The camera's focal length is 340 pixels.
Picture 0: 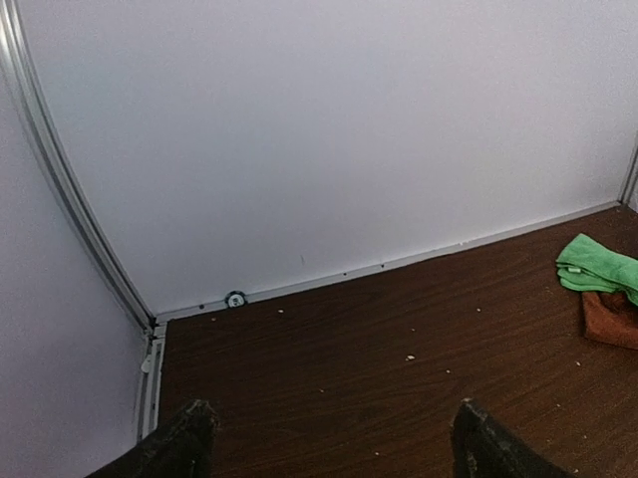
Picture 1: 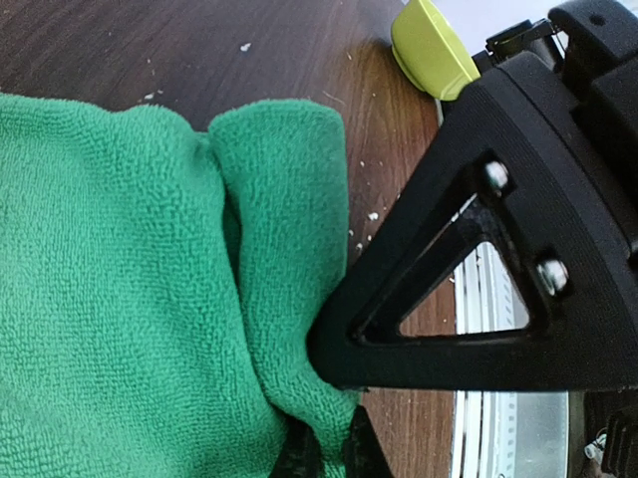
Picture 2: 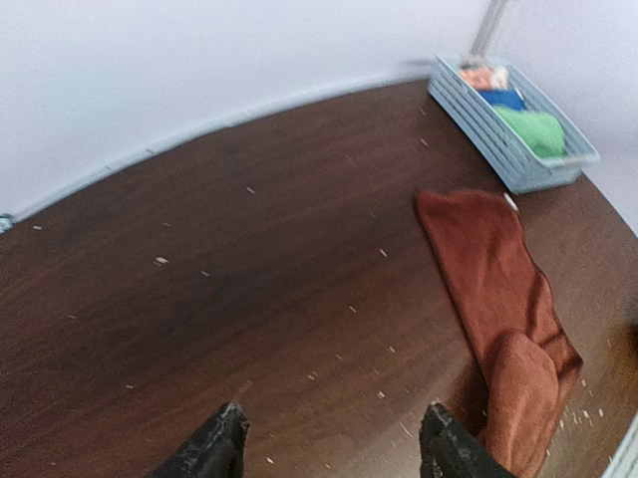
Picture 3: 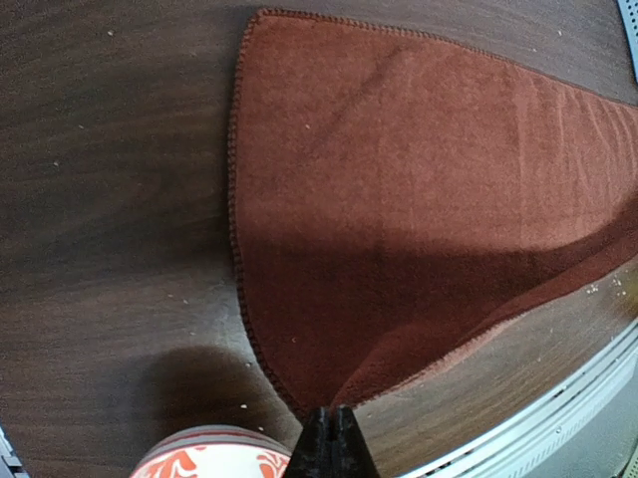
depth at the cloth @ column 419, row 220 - 8.8 in
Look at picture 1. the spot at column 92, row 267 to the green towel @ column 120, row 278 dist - 0.3 in
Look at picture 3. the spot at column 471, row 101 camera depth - 9.1 in
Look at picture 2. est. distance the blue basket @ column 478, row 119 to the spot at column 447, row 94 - 3.6 in
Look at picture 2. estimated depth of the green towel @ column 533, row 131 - 18.1 in
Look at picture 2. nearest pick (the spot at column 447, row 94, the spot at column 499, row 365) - the spot at column 499, row 365
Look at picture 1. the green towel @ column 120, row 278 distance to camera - 2.5 in
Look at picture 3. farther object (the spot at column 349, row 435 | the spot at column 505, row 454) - the spot at column 505, row 454
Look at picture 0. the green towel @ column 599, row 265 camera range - 17.4 in
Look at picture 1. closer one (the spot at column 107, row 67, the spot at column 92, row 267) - the spot at column 92, row 267
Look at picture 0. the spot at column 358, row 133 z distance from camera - 18.0 in
